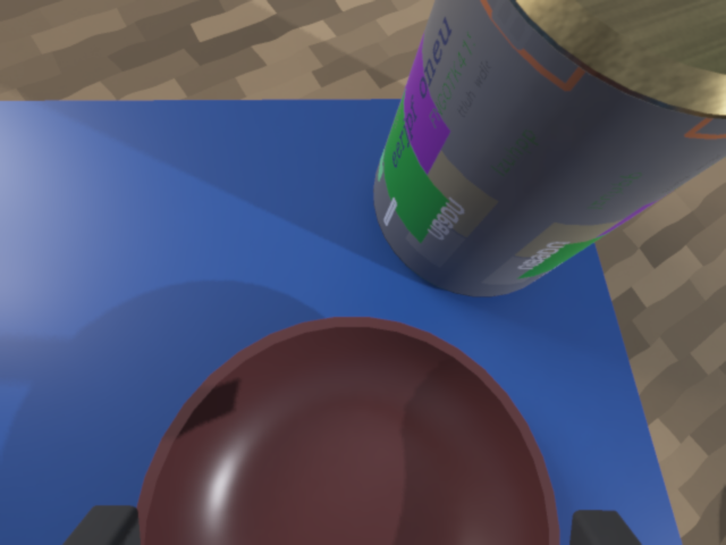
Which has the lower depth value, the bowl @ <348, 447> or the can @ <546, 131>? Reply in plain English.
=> When the bowl @ <348, 447> and the can @ <546, 131> are compared by distance to the camera, the closer is the can.
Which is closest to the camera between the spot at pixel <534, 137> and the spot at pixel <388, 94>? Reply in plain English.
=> From the camera's viewpoint, the closer of the spot at pixel <534, 137> and the spot at pixel <388, 94> is the spot at pixel <534, 137>.
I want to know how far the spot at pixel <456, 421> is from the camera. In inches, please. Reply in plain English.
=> The estimated depth of the spot at pixel <456, 421> from the camera is 5.9 in.
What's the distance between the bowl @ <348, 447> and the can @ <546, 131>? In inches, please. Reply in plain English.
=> The direct distance between the bowl @ <348, 447> and the can @ <546, 131> works out to 4.2 in.
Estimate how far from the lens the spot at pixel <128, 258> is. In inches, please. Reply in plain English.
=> From the lens, the spot at pixel <128, 258> is about 6.4 in away.
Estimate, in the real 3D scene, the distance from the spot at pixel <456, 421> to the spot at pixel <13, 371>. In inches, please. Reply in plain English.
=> The distance from the spot at pixel <456, 421> to the spot at pixel <13, 371> is 5.2 in.
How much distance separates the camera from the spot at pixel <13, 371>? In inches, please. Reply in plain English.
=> The camera sees the spot at pixel <13, 371> at a depth of 5.7 in.
